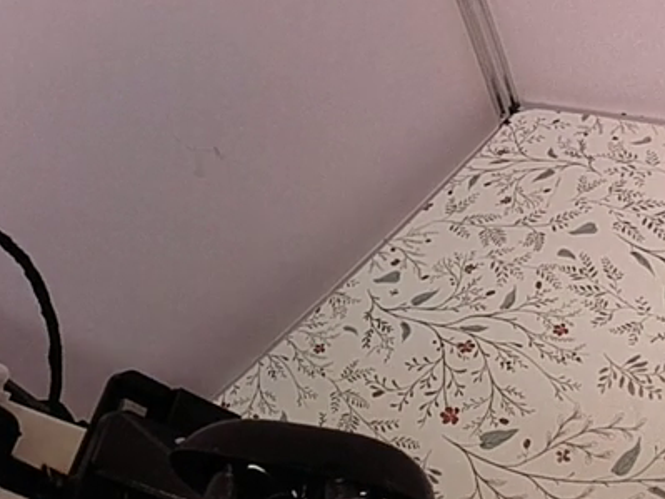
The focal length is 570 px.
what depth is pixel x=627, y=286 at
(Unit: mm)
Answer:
487 millimeters.
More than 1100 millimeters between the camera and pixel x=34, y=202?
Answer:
No.
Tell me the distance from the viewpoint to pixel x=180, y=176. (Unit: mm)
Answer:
585 millimeters.
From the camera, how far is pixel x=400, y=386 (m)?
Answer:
0.522 meters.
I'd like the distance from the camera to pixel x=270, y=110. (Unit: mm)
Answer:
630 millimeters.
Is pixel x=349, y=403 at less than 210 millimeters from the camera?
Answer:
No.
